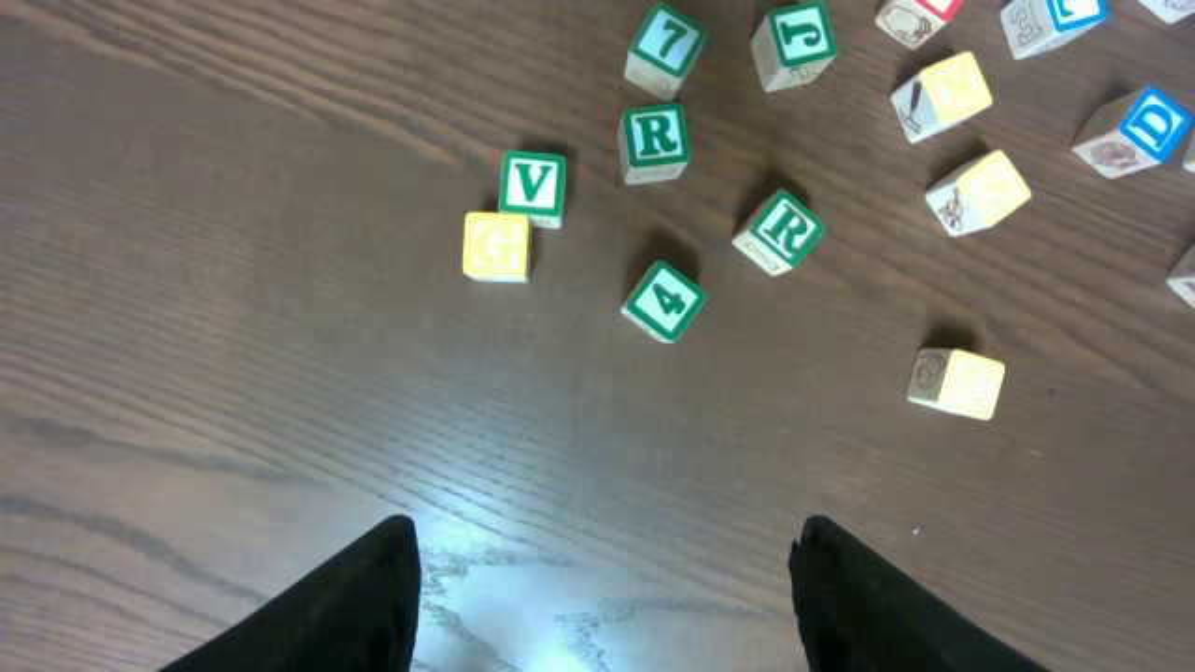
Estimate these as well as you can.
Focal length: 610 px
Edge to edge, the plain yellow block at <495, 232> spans 1.2 inches.
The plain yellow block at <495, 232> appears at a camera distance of 11.4 inches.
